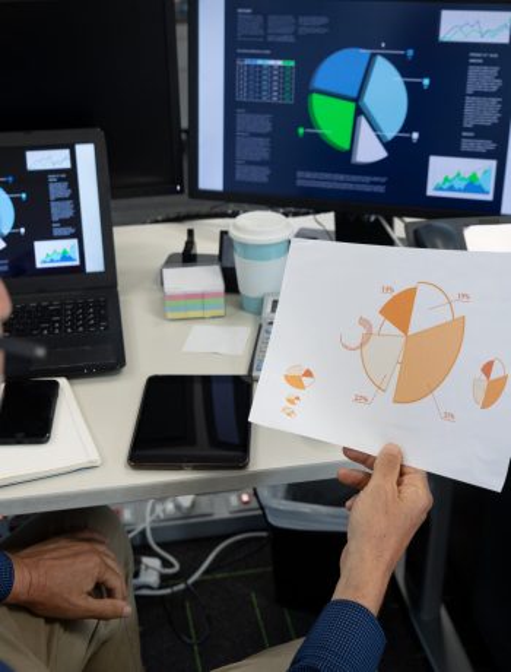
When the paper coffee cup located at (260, 254) is compared to the plastic cup lid located at (260, 228), the one with the greater longest dimension is the paper coffee cup.
